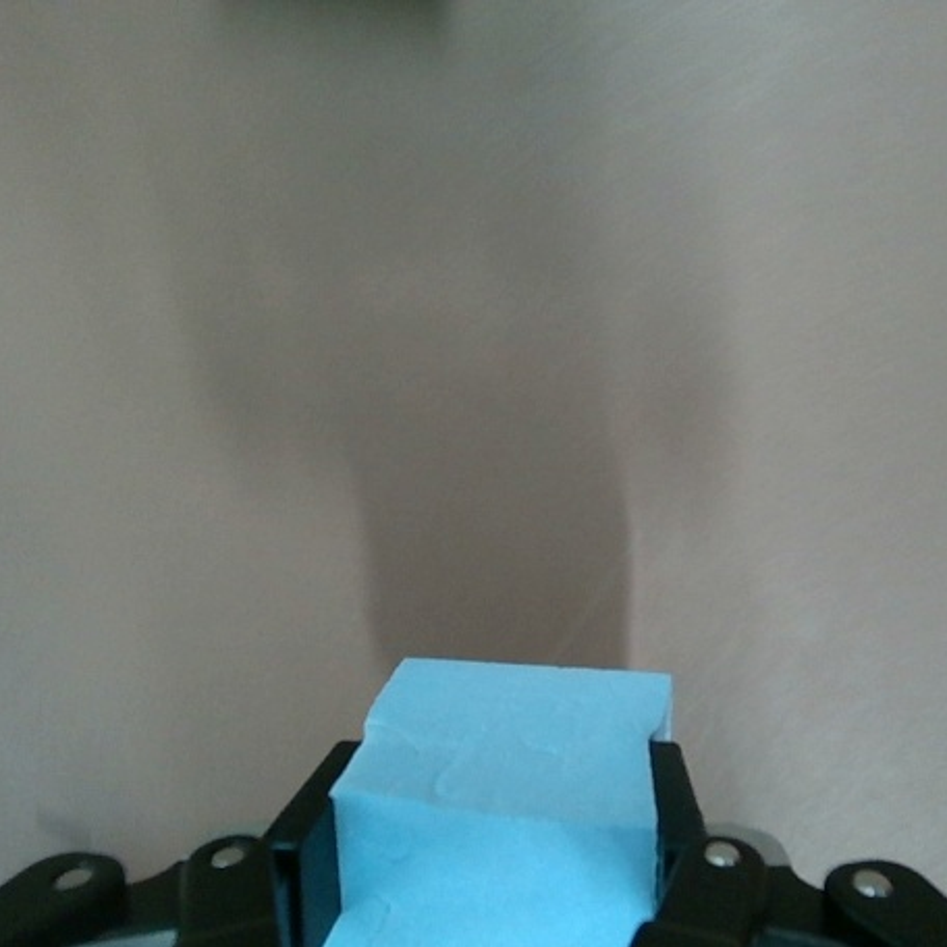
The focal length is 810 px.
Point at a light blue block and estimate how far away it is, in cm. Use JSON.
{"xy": [495, 794], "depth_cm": 13.2}
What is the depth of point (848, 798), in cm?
22.7
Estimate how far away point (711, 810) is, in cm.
23.3
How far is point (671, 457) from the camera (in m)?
0.21
